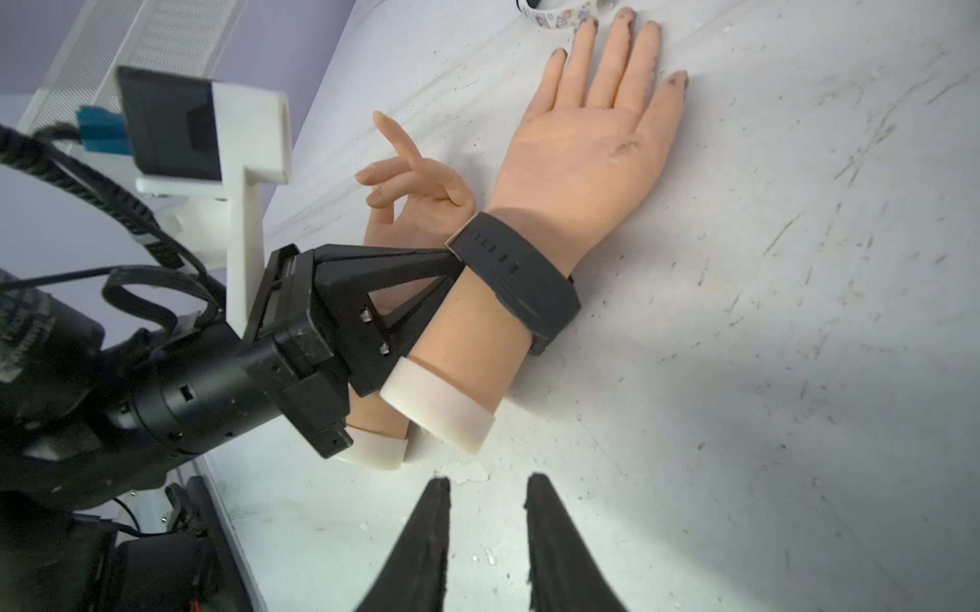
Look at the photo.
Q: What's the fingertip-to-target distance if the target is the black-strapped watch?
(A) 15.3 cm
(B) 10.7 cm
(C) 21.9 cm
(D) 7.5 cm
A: D
